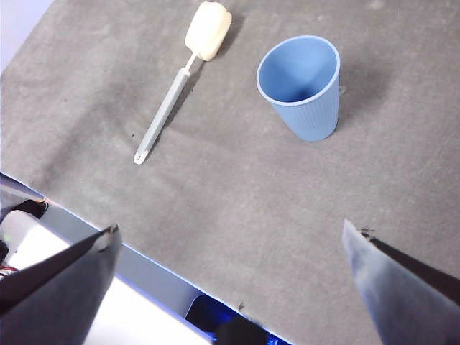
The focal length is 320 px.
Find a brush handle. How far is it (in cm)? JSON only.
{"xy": [151, 136], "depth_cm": 50.0}
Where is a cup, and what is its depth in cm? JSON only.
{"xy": [297, 73], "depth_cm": 36.8}
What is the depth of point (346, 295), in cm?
33.2
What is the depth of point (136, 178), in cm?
49.3
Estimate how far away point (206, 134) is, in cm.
47.0
